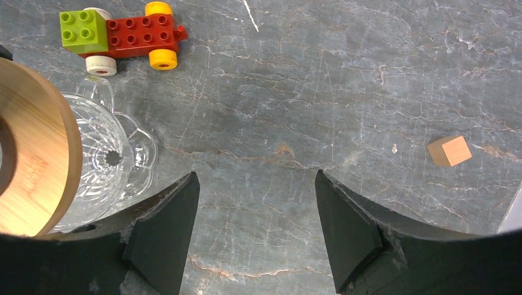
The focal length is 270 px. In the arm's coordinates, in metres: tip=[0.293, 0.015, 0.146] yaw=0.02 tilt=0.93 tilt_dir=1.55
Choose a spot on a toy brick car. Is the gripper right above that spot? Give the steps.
Toy brick car: pixel (106, 39)
Spot straight below the gripper: (251, 169)
Gap right in the image: about -0.141 m
Gap up in the image: about 0.127 m
Image right, in the arm's axes = (cos(yaw), sin(yaw)) = (cos(0.02), sin(0.02)) = (1.000, 0.020)
Image up, in the arm's axes = (-sin(yaw), cos(yaw)) = (-0.020, 1.000)
Move = gap right * image right + gap up * image up = -0.141 * (1.000, 0.020) + 0.127 * (-0.020, 1.000) = (-0.144, 0.124) m
New position = tip + move = (0.293, 0.015) + (-0.144, 0.124) = (0.149, 0.139) m
Distance to move = sqrt((-0.144)^2 + 0.124^2) = 0.190 m
Lined up (within 0.02 m)? 0.190 >= 0.02, so no
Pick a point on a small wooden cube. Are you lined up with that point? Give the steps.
Small wooden cube: pixel (448, 150)
Spot straight below the gripper: (251, 169)
Gap right in the image: about 0.203 m
Gap up in the image: about 0.020 m
Image right, in the arm's axes = (cos(yaw), sin(yaw)) = (cos(0.02), sin(0.02)) = (1.000, 0.020)
Image up, in the arm's axes = (-sin(yaw), cos(yaw)) = (-0.020, 1.000)
Move = gap right * image right + gap up * image up = 0.203 * (1.000, 0.020) + 0.020 * (-0.020, 1.000) = (0.203, 0.024) m
New position = tip + move = (0.293, 0.015) + (0.203, 0.024) = (0.496, 0.039) m
Distance to move = sqrt(0.203^2 + 0.024^2) = 0.204 m
Lined up (within 0.02 m)? 0.204 >= 0.02, so no
